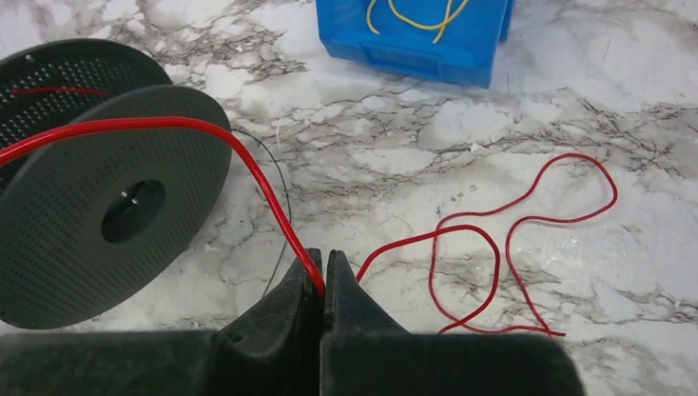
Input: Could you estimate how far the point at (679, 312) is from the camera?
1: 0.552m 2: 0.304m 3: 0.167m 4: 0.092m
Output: 2
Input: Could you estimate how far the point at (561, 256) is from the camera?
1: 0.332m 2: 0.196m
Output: 1
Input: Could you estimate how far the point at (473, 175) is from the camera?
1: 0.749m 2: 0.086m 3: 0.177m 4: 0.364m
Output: 4
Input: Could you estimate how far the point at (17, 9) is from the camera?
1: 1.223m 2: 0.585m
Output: 2
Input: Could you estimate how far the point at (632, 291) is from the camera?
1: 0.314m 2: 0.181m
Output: 1
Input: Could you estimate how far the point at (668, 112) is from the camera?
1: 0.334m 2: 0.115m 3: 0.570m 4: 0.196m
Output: 1
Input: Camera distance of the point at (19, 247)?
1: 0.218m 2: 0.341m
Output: 1
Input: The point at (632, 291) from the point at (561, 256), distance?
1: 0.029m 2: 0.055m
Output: 2
